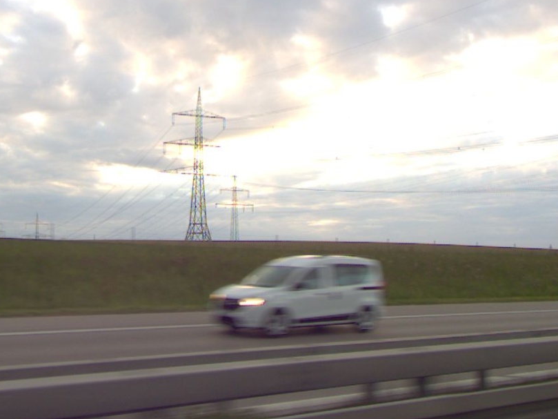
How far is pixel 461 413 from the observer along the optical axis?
169 inches

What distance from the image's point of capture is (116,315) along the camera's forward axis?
59.7 feet

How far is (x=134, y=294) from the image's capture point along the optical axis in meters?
23.3

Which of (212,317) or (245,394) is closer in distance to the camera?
(245,394)

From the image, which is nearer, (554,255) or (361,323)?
(361,323)

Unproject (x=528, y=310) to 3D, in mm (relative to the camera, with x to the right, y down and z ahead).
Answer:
(8628, 3505, 25924)

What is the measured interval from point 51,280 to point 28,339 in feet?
36.7

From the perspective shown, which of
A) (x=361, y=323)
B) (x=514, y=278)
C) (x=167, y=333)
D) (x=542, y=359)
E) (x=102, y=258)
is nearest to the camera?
(x=542, y=359)

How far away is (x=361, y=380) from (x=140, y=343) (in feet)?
32.2

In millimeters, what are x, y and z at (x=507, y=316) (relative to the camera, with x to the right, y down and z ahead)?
(7032, 3300, 22953)

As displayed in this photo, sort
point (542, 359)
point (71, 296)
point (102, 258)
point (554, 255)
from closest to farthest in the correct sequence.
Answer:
point (542, 359), point (71, 296), point (102, 258), point (554, 255)

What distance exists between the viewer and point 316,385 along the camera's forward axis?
12.4ft

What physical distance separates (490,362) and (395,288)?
42.4 feet

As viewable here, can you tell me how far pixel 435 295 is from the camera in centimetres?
1869

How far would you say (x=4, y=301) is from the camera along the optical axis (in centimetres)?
1936

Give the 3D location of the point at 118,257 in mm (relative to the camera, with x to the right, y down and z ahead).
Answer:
(-7031, 1976, 29016)

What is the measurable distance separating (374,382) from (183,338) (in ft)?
34.0

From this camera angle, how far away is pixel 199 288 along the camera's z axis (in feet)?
83.9

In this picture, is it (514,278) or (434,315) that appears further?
(514,278)

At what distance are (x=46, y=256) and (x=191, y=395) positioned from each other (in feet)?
79.3

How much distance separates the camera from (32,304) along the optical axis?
64.1 ft

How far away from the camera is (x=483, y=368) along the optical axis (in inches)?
192

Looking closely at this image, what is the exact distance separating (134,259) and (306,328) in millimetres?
13598
